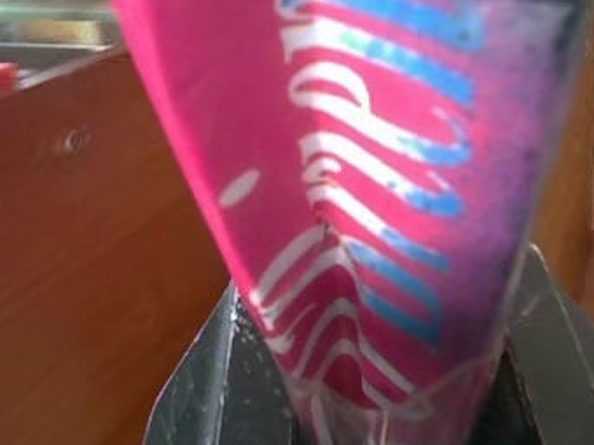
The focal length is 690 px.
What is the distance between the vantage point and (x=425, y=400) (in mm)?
60

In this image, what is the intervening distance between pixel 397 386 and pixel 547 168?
2.2 cm

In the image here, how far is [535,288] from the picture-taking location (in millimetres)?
74

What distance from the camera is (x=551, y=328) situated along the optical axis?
2.71 inches

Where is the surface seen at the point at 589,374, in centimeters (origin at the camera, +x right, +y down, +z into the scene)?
(2.7, 1.4, 6.4)

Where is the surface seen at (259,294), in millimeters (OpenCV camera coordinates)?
(-3, 6, 58)

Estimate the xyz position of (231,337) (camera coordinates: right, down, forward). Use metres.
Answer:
(-0.007, 0.012, 0.070)

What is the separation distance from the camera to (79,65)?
0.225m

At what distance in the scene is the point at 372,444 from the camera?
6.3cm

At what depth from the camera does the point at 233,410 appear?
0.063m

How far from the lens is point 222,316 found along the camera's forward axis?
7.3 cm

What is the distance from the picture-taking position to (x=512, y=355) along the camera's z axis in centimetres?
6.5

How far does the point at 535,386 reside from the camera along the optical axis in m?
0.062
